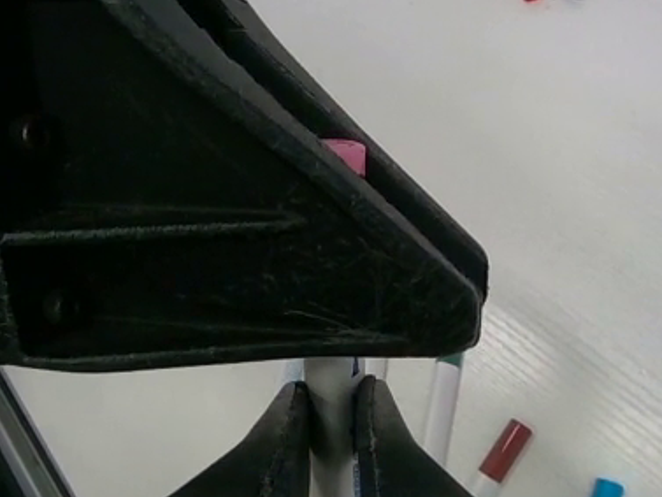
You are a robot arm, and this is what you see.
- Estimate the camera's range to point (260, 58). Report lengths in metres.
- I'd estimate 0.129 m.
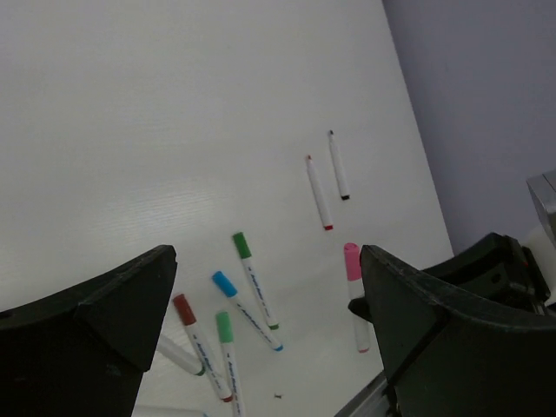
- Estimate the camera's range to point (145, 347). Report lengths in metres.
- I'd estimate 0.116 m.
